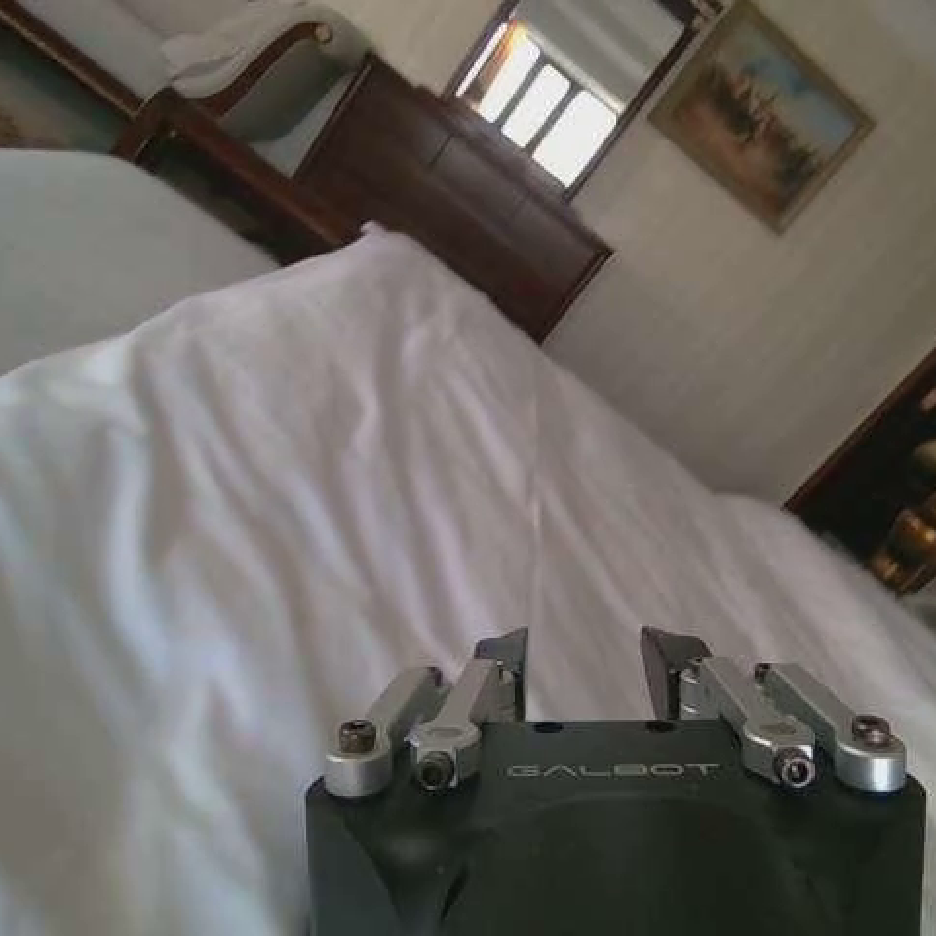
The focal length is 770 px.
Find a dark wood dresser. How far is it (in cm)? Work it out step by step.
Position in the image: (398, 156)
Edges: (334, 115), (587, 280)
Apparent size = sqrt((587 - 334)**2 + (280 - 115)**2) = 302 px
Physical size ~ 114.1 cm
Depth = focal length * physical size / apparent size = 770 * 114.1 / 302 = 290.9 cm
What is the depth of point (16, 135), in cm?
232.5
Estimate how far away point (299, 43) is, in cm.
253.7
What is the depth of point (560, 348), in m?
3.649
